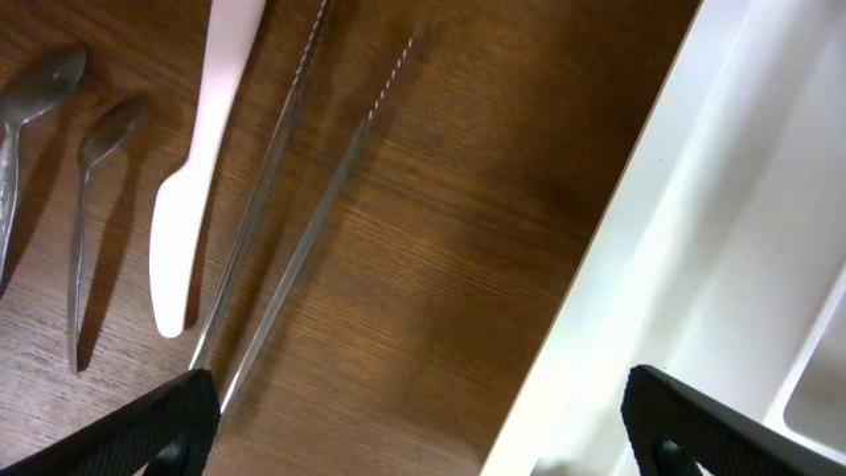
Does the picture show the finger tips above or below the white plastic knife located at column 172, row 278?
below

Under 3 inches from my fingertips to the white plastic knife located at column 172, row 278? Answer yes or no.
no

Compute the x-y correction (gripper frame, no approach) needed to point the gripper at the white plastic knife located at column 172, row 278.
left 4.6 inches / down 1.2 inches

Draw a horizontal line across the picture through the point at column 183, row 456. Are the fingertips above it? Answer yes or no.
yes

